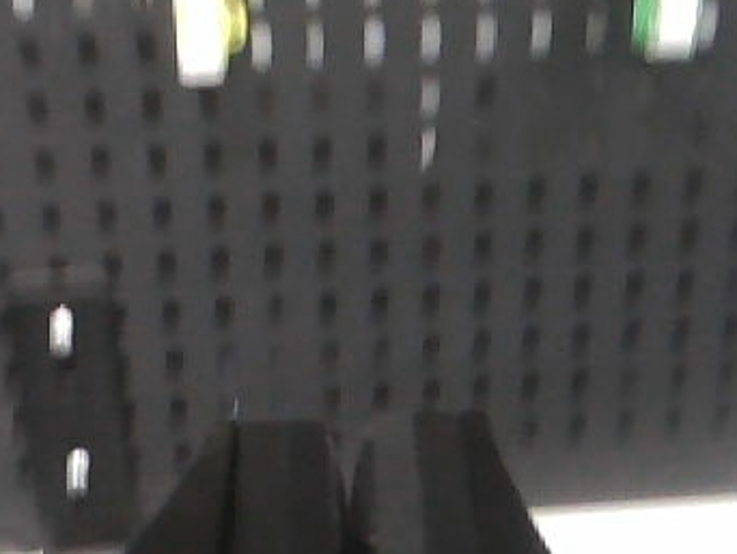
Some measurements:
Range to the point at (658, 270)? 34.0 cm, roughly.
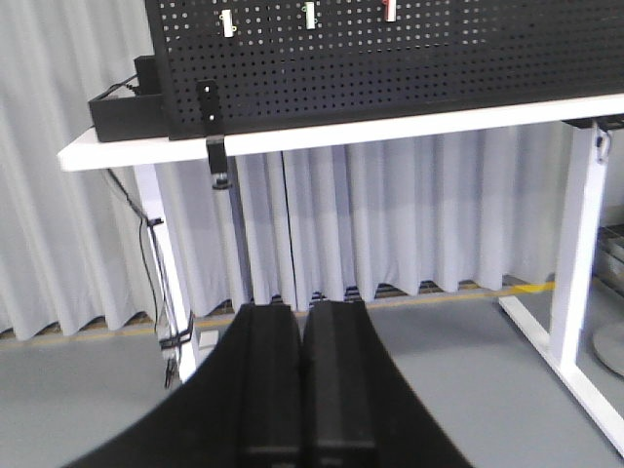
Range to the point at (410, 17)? 78.2 cm, roughly.
